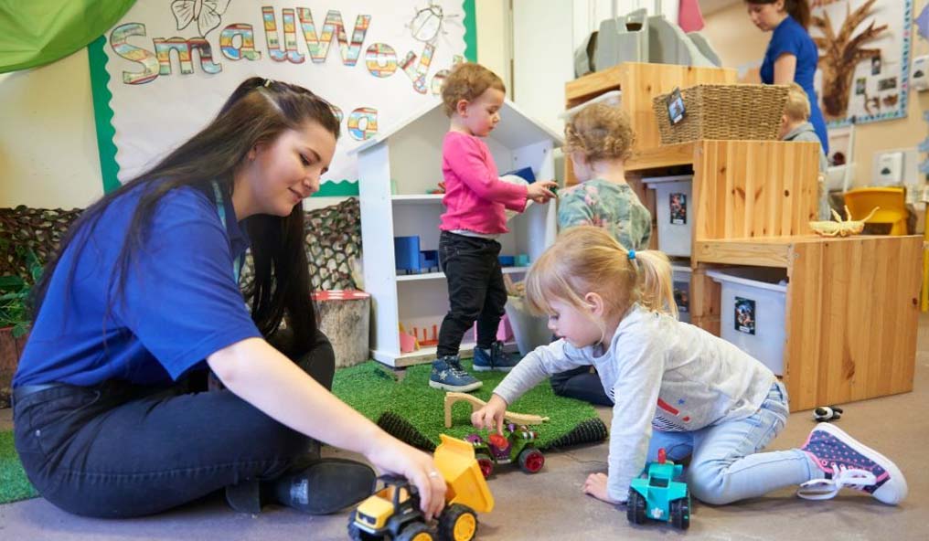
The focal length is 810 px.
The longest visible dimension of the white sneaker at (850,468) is 22 cm.
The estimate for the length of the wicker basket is 36 cm.
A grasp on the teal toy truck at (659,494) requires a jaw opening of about 11 cm.
